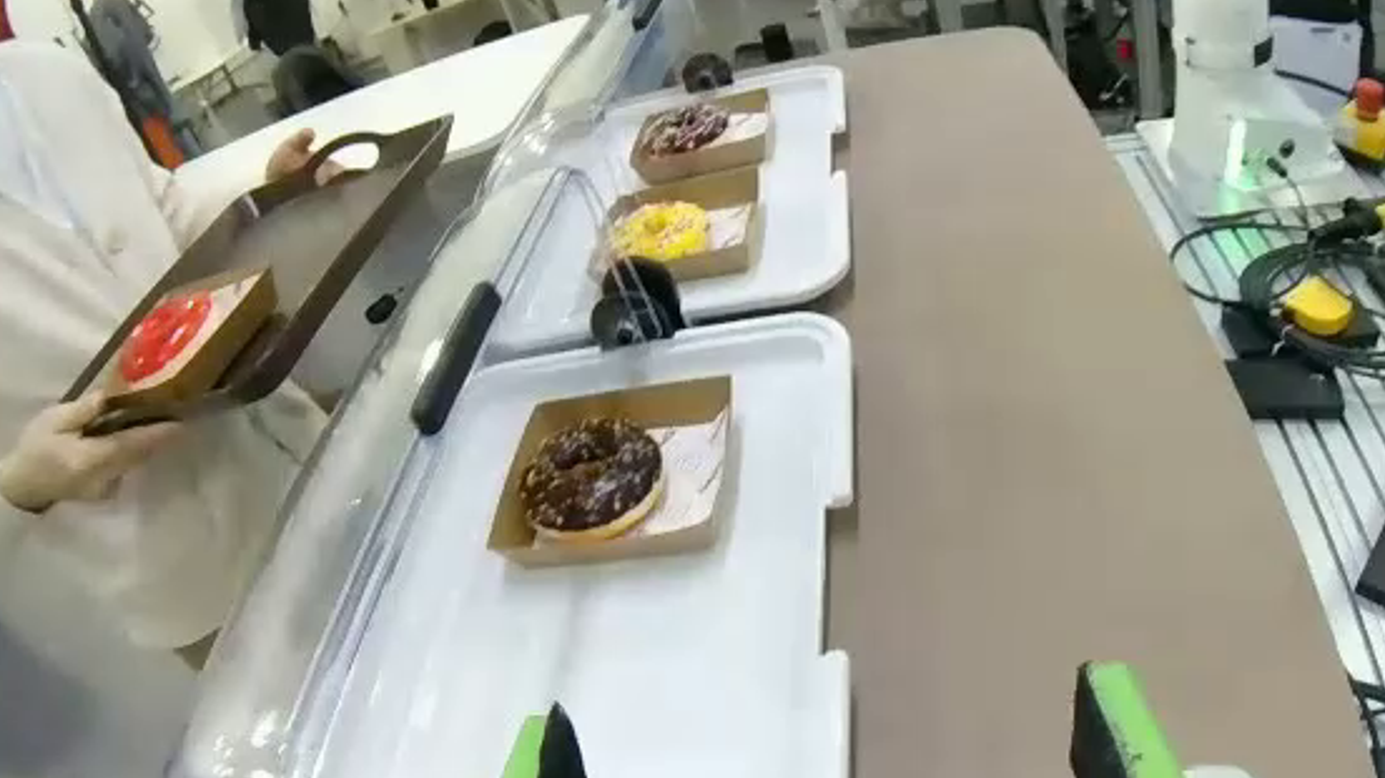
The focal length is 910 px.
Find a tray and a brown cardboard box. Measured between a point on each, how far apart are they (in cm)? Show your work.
Tray: at (691, 673), depth ≈ 45.8 cm
Brown cardboard box: at (698, 402), depth ≈ 59.1 cm
Offset in the image plane ≈ 14.5 cm
Depth offset = 59.1 - 45.8 = 13.3 cm
Distance = √(offset in the image plane² + depth offset²) = √(14.5² + 13.3²) = 19.7 cm
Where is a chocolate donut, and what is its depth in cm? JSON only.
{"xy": [590, 480], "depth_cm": 54.3}
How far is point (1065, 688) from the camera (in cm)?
40.5
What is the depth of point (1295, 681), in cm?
37.0
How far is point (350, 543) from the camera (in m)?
0.326
